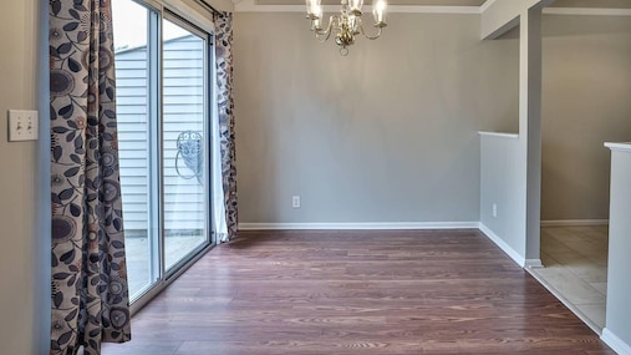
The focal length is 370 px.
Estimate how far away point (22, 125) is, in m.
1.526
